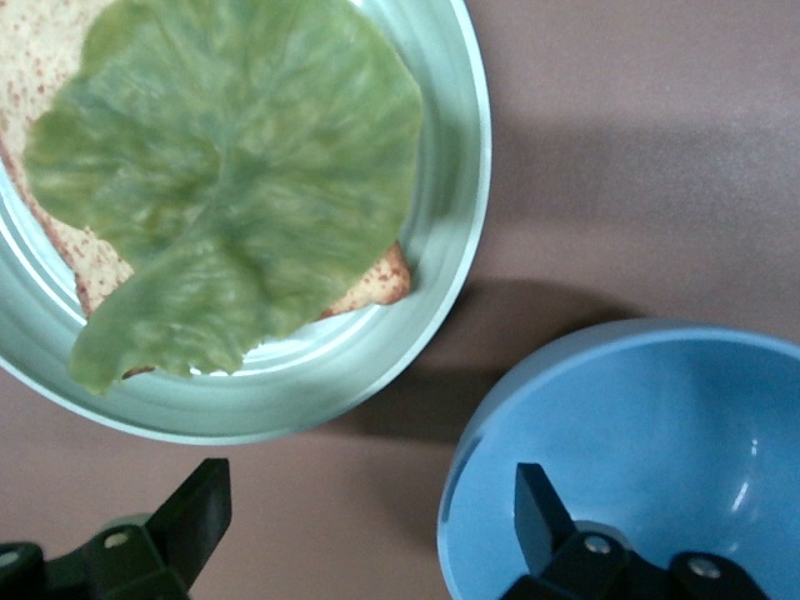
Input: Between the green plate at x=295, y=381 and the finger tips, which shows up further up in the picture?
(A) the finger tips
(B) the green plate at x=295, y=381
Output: B
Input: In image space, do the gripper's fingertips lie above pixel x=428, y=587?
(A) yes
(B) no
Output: A
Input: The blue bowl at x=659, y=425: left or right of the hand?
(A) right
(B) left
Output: A
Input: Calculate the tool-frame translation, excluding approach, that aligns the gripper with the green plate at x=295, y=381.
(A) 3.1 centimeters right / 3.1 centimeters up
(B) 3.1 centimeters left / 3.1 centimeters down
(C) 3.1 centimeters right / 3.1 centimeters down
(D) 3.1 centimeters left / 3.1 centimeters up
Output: D
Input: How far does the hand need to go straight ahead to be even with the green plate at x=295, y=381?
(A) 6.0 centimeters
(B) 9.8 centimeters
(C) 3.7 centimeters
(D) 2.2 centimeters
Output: D
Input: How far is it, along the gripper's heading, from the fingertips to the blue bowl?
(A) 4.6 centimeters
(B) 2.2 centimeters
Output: B
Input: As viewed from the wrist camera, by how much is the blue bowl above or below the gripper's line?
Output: 1.4 centimeters up.
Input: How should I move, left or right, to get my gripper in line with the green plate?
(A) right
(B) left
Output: B
